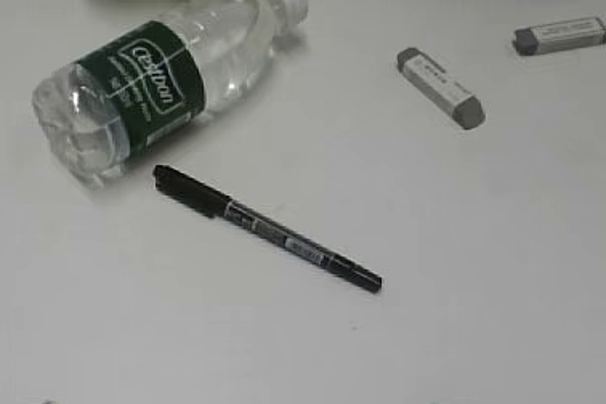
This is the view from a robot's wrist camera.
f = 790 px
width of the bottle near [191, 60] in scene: 5.6 cm
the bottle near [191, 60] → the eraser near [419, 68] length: 14.5 cm
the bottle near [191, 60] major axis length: 17.5 cm
